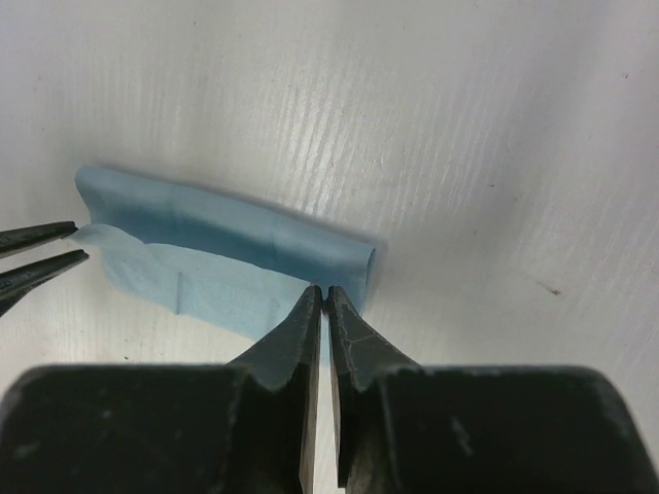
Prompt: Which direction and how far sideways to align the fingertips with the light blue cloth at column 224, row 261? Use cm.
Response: Left by 4.4 centimeters

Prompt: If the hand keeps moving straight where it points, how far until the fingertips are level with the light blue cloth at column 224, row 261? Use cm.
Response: 2.5 centimeters

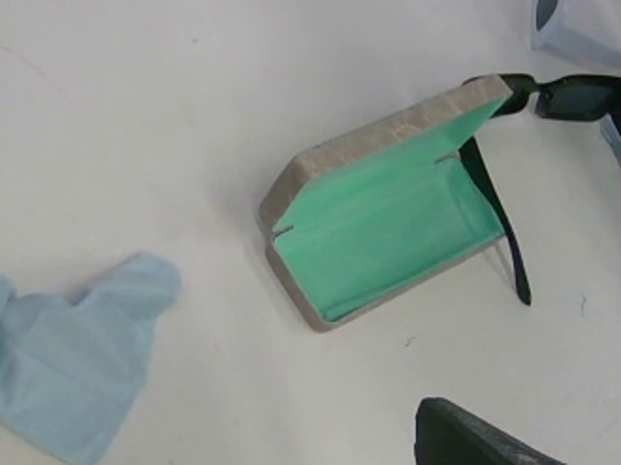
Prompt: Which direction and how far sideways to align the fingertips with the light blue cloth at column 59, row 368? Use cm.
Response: Left by 7.6 centimeters

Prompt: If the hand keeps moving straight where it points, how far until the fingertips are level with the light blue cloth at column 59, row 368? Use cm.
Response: 14.6 centimeters

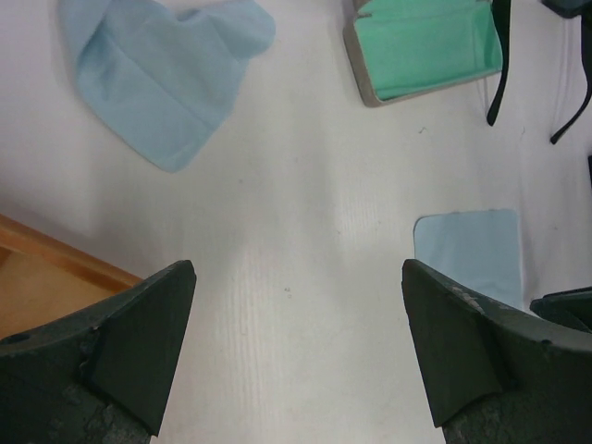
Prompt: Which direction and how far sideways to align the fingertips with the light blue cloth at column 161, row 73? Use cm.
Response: Left by 7.7 centimeters

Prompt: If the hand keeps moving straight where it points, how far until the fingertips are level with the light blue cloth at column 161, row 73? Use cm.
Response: 11.7 centimeters

